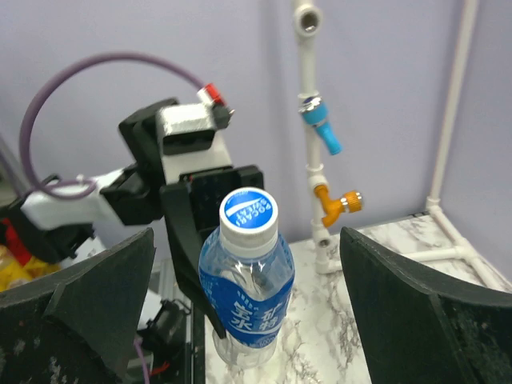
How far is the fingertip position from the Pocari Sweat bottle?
2.5 cm.
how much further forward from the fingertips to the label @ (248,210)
1.4 cm.
